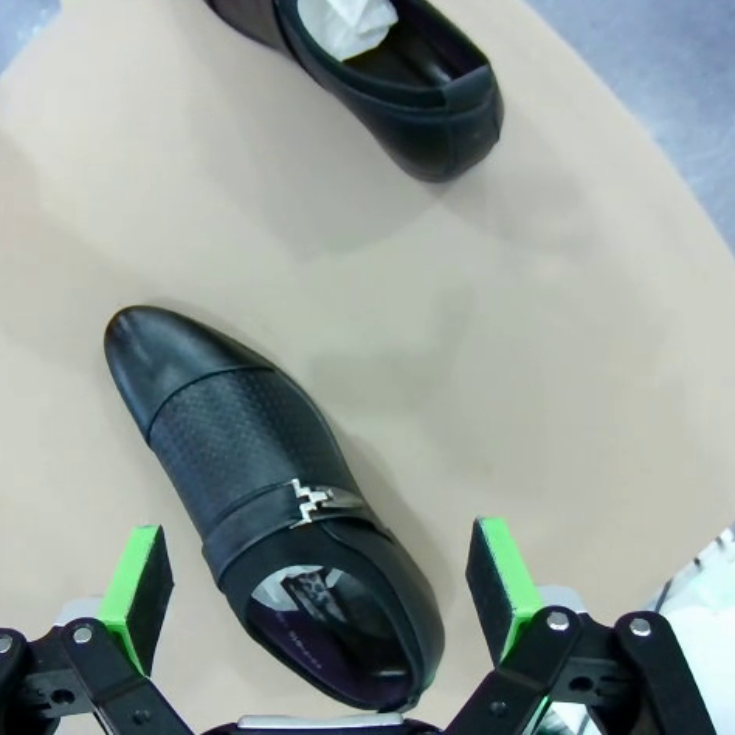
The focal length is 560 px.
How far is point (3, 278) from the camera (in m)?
0.359
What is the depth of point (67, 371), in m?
0.357
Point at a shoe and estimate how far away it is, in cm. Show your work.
Position in the image: (320, 583)
Edge pixels: (203, 548), (343, 459)
Size in the image = √((343 - 203)² + (548 - 459)²) = 166 px
Physical size ≈ 8.9 cm
Depth = focal length · physical size / size in the image = 560 · 8.9 / 166 = 30.0 cm
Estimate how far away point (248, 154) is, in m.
0.325
